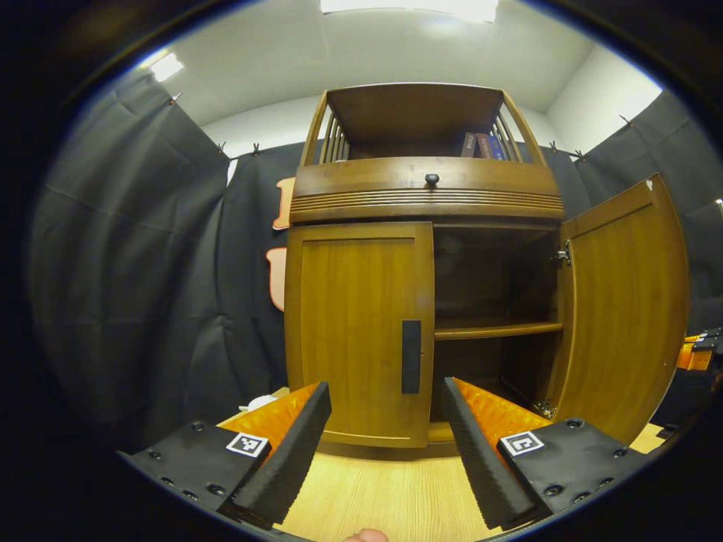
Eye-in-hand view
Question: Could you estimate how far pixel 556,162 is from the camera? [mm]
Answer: The camera is 840 millimeters from pixel 556,162.

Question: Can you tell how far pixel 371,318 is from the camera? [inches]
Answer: About 16.0 inches from the camera.

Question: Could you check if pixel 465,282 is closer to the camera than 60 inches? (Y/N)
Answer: Y

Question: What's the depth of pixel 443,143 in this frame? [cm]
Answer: Roughly 79.6 centimeters from the viewpoint.

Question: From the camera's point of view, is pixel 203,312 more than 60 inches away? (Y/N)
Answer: N

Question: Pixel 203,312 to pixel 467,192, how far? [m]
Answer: Somewhere around 1.095 meters.

